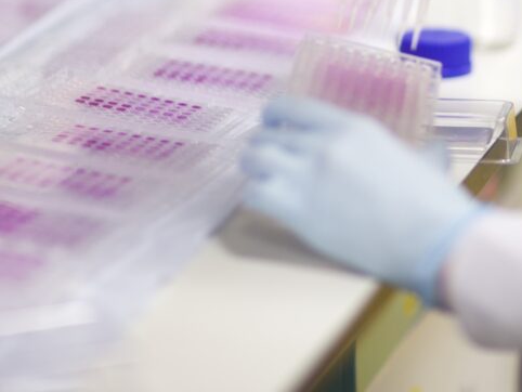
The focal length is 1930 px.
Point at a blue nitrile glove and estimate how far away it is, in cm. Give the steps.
Location: (356, 193)
Edge pixels: (257, 132), (449, 249)
Apparent span = √((449 − 257)² + (249 − 132)²) = 225 px
True span ≈ 14.9 cm
Depth = focal length × true span / apparent span = 1930 × 14.9 / 225 = 127.8 cm
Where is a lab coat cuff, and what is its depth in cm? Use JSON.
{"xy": [507, 278], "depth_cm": 122.7}
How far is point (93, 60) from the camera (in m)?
1.62
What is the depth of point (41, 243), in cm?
129.2
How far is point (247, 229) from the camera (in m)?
1.34
